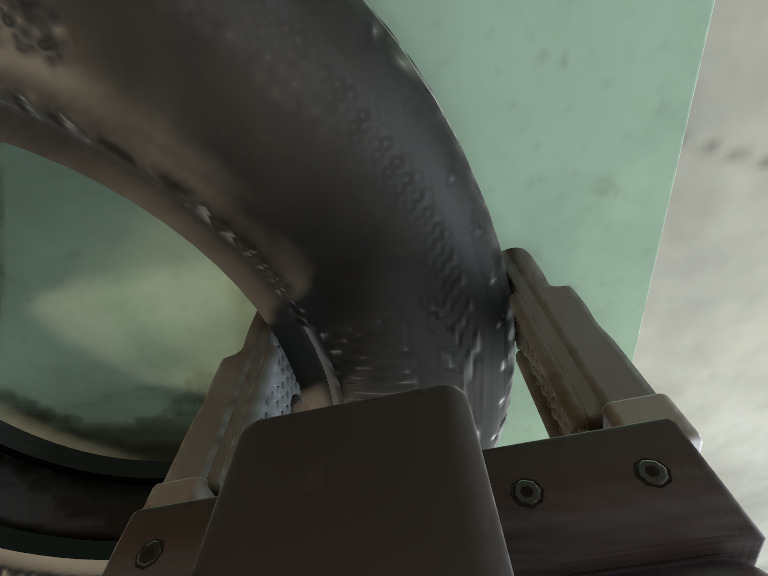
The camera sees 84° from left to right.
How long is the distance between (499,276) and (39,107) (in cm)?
12.0

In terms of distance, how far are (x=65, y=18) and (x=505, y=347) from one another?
13.4cm

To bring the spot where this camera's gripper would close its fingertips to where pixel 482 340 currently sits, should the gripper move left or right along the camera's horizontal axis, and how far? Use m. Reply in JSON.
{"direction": "right", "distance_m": 0.026}

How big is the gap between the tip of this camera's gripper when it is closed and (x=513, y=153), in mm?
91

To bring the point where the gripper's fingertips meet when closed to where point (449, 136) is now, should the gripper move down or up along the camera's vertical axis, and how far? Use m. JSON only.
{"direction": "up", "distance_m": 0.045}

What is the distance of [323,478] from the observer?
0.05m

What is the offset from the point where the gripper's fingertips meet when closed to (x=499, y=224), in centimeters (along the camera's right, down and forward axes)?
(5.2, -3.8, 4.8)

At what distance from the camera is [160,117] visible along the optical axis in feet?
0.30

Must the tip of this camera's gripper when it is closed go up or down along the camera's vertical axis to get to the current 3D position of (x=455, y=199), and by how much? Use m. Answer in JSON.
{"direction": "up", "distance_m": 0.030}

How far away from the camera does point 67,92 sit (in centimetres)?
9.1

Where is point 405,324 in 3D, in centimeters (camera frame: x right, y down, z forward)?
(0.6, 1.1, 12.2)

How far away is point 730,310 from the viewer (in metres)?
1.28

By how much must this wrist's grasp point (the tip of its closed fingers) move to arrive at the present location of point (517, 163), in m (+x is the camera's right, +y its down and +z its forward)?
(0.056, -0.063, 0.033)

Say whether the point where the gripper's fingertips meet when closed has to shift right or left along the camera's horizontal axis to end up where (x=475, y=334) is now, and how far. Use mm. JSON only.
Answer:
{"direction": "right", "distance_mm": 23}

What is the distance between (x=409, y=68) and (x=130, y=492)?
0.27 meters

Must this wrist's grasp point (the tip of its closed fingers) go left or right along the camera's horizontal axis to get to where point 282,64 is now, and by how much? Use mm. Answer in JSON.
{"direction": "left", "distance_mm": 25}

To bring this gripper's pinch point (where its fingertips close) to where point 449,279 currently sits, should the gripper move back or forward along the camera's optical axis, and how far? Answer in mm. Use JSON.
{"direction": "back", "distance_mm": 42}

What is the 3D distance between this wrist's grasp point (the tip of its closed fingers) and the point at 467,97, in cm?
9.3

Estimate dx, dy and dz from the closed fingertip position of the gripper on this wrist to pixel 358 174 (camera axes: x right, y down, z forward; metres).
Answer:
(-0.010, -0.034, -0.058)

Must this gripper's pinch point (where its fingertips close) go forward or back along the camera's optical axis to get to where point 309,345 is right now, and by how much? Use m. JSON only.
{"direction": "back", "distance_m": 0.022}
